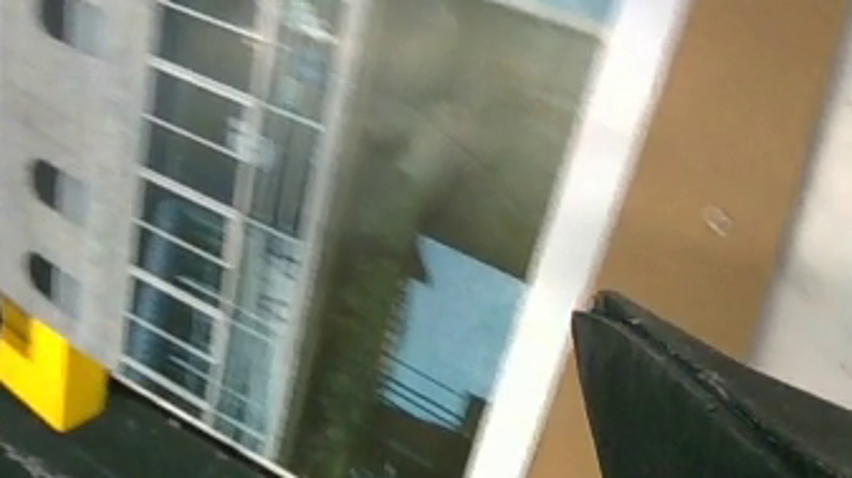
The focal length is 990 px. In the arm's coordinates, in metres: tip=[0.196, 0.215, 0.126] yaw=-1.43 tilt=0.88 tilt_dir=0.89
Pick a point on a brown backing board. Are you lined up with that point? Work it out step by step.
Brown backing board: at (726, 150)
Where the gripper would land if it went straight down: (599, 165)
Offset right in the picture: about 0.027 m
Offset up in the picture: about 0.007 m
Picture right, in the arm's axes = (cos(yaw), sin(yaw)) = (cos(-1.43), sin(-1.43)) = (0.140, -0.990)
Picture up, in the arm's axes = (-sin(yaw), cos(yaw)) = (0.990, 0.140)
Move = offset right * picture right + offset up * picture up = 0.027 * (0.140, -0.990) + 0.007 * (0.990, 0.140) = (0.011, -0.026) m
Target = tip + move = (0.196, 0.215) + (0.011, -0.026) = (0.207, 0.189) m
Length of the move = sqrt(0.011^2 + (-0.026)^2) = 0.028 m
Lined up (within 0.02 m)? 0.028 >= 0.02, so no
